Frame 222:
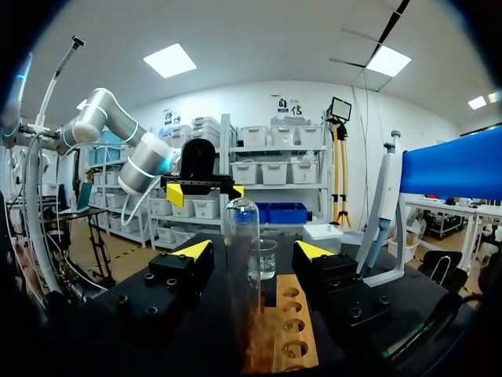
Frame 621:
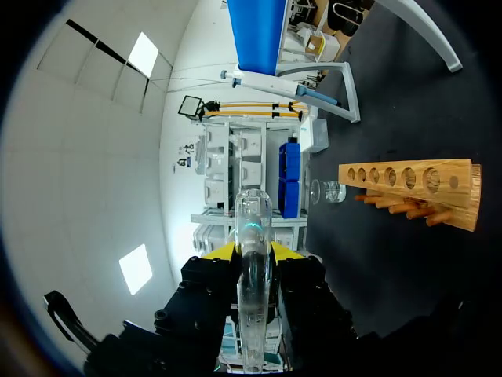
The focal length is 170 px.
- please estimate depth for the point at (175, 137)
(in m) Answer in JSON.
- {"answer_m": 2.38}
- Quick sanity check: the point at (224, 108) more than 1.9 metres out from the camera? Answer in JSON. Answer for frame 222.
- {"answer": true}
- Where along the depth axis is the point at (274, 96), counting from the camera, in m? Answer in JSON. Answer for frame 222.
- {"answer_m": 2.31}
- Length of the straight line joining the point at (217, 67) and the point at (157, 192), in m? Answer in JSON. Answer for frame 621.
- {"answer_m": 2.33}
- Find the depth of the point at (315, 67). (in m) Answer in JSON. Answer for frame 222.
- {"answer_m": 1.87}
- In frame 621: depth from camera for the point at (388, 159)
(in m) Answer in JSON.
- {"answer_m": 0.22}
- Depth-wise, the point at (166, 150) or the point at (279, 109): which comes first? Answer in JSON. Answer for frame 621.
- {"answer": "point at (279, 109)"}
